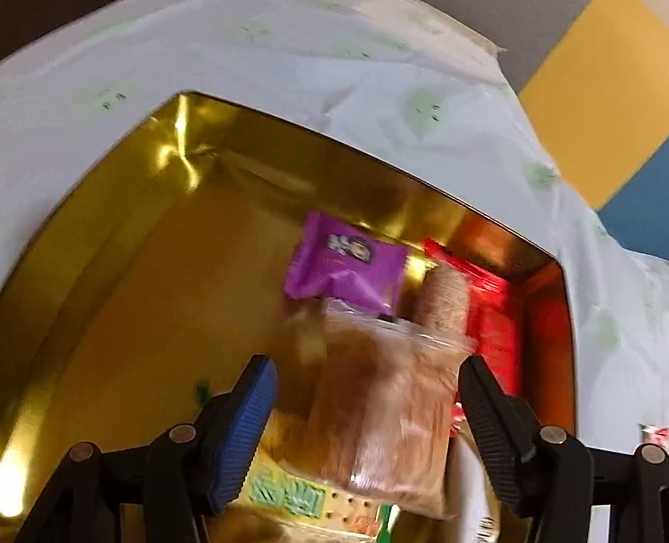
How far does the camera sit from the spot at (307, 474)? around 12.6 cm
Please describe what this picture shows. A two-fingered gripper is positioned over a shiny gold tray holding several packaged snacks, which rests on a pale cloth with faint green markings.
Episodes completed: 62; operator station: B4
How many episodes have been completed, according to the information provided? 62 episodes
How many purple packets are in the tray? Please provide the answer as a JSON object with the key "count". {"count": 1}
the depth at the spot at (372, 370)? around 14.7 cm
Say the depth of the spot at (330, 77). around 30.5 cm
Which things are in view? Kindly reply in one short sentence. In view are a gold tray, assorted wrapped snacks, a pale patterned cloth and two black gripper fingers.
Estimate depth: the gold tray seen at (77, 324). around 15.4 cm
